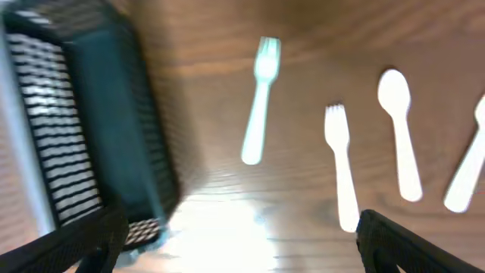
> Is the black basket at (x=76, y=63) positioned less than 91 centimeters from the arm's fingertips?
Yes.
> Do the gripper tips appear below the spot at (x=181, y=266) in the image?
No.
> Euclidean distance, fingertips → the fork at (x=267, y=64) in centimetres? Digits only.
25.8
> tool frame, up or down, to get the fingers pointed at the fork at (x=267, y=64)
up
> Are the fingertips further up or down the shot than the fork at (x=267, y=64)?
Down.
